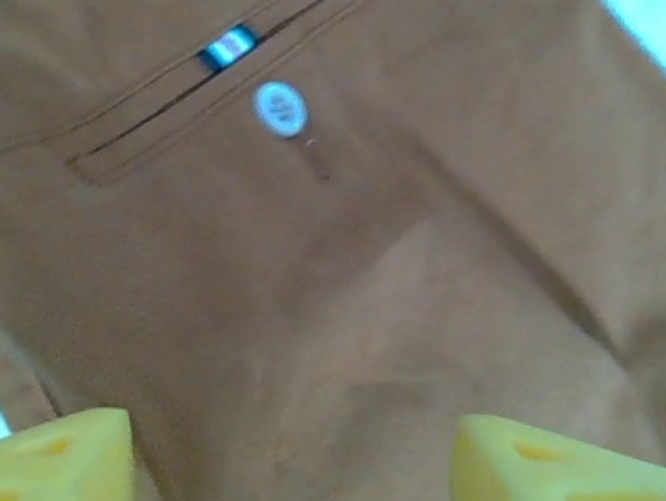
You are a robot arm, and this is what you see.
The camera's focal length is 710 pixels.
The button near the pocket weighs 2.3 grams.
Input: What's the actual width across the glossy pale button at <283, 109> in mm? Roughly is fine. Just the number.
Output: 16
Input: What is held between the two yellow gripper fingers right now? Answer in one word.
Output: Nothing
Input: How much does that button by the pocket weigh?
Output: The button weighs 2.3 grams.
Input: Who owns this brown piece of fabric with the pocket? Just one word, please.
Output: Unknown
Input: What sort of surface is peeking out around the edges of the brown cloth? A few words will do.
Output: A pale, whitish surface
